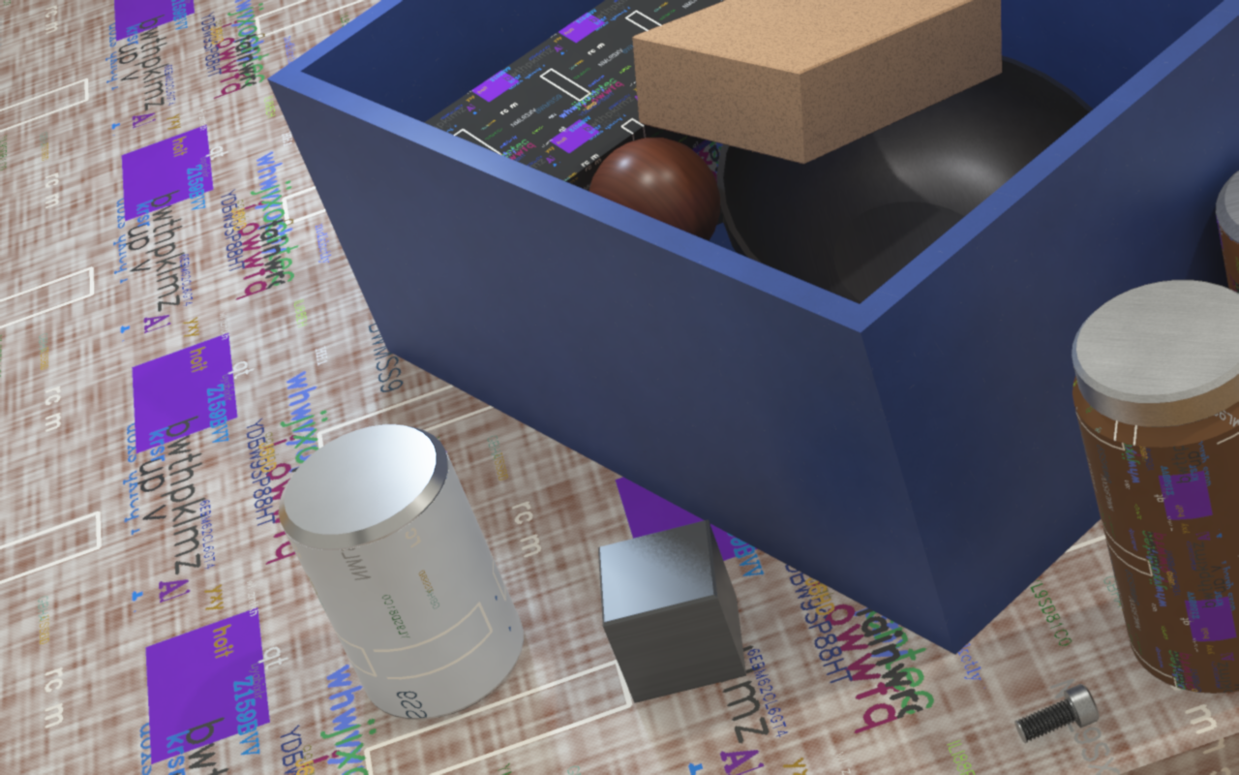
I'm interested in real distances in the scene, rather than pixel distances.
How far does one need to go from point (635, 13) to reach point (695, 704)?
0.375 metres

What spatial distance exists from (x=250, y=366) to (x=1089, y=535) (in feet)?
1.585

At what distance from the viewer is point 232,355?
133.1 centimetres

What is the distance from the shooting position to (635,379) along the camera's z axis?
42.61 inches

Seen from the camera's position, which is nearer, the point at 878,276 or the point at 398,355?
the point at 878,276

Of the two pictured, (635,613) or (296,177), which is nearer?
(635,613)

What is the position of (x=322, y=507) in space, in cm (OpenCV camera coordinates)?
(-12.1, 4.9, 102.3)

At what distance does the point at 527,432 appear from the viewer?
120.5 centimetres

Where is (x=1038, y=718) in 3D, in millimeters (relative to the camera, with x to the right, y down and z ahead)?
(160, 126, 956)

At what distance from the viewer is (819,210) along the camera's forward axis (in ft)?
3.954

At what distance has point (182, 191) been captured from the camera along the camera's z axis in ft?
4.856

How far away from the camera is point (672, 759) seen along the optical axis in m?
1.012

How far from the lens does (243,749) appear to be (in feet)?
3.578

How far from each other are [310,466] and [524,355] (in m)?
0.149

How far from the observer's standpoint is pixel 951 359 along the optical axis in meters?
0.949

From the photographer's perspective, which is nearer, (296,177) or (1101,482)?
(1101,482)

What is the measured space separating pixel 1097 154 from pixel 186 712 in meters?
0.471
